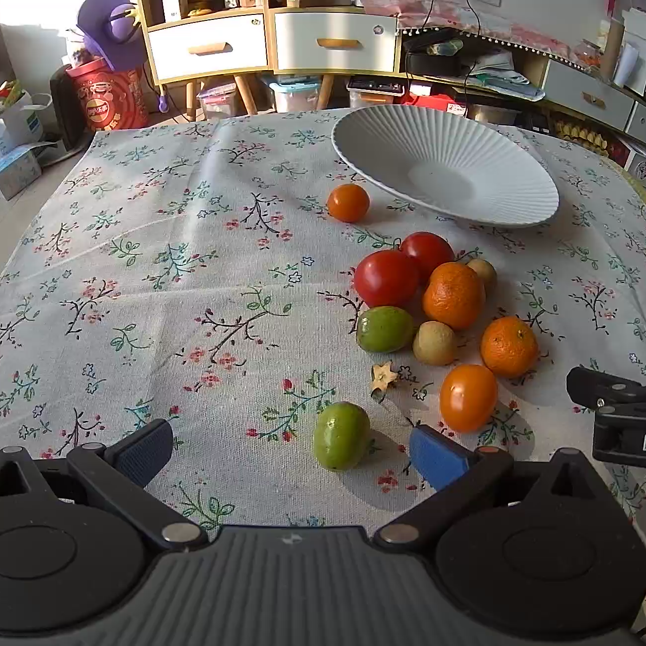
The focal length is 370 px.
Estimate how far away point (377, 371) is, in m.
0.20
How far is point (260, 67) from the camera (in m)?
0.90
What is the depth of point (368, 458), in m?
0.18
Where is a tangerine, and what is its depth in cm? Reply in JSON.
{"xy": [452, 296], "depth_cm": 19.4}
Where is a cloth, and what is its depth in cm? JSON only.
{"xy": [152, 298], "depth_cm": 24.2}
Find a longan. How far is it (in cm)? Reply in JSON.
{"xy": [435, 342], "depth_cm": 19.2}
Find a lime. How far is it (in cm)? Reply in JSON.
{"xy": [340, 436], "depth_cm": 16.4}
